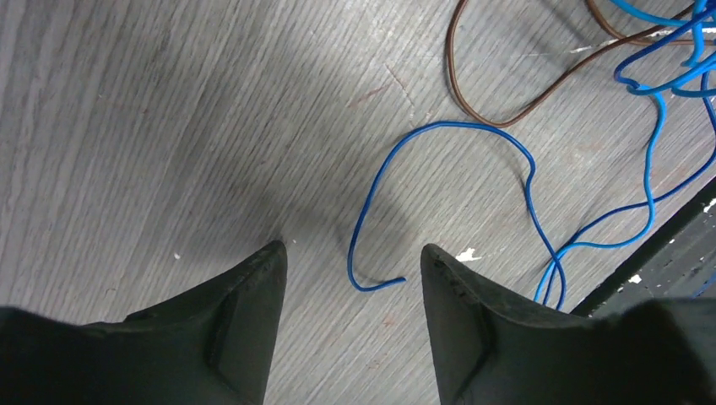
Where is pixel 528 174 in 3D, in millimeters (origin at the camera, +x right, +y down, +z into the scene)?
(75, -13, 160)

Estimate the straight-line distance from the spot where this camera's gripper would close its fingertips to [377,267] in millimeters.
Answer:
24

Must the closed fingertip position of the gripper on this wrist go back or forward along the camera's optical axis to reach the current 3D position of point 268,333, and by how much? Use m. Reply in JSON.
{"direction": "back", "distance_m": 0.031}

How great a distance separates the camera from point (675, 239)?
8.17 inches

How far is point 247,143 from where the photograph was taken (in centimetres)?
12.5

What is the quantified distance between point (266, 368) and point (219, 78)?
0.305 ft

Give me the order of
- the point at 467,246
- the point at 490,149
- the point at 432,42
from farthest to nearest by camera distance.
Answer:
the point at 467,246
the point at 490,149
the point at 432,42

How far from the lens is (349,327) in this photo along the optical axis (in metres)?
0.18

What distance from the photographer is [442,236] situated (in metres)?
0.17

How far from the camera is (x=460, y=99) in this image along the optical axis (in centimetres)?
13.2

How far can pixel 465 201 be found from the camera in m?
0.16

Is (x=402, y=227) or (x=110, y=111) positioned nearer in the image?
(x=110, y=111)

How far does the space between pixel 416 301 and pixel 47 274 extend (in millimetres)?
155

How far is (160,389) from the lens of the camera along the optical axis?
5.9 cm

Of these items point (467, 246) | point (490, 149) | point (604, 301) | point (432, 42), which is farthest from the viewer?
point (604, 301)

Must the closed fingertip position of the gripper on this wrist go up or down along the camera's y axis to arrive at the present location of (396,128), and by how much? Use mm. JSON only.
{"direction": "up", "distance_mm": 46}

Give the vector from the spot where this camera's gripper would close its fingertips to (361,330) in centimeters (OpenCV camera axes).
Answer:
(0.5, 4.7, 3.8)

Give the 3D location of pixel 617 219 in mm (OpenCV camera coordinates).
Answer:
(136, 8, 189)

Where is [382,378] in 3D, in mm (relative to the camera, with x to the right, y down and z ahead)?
(15, 101, 212)

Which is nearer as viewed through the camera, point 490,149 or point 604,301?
point 490,149

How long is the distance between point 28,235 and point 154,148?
55 millimetres

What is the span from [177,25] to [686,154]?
0.23 metres

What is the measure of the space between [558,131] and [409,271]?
89mm

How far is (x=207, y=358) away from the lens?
0.07 m

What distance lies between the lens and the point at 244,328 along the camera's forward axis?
9.4cm

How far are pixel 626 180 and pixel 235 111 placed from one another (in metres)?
0.18

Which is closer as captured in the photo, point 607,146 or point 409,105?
point 409,105
